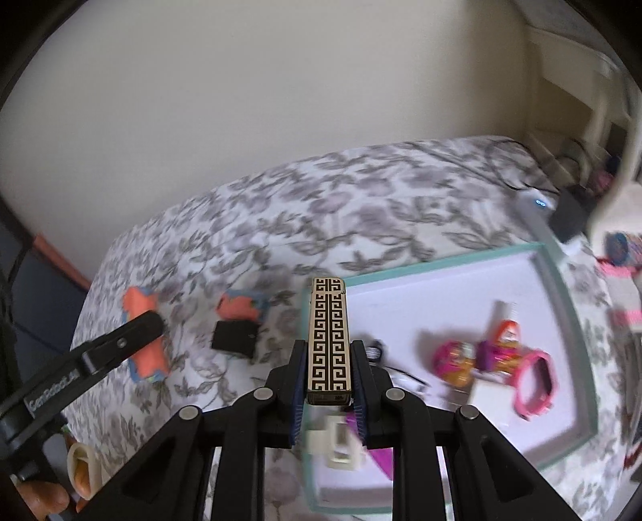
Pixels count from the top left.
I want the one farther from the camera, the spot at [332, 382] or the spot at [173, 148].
spot at [173, 148]
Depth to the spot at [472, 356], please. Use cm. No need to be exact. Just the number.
18
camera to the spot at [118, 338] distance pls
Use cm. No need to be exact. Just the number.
10
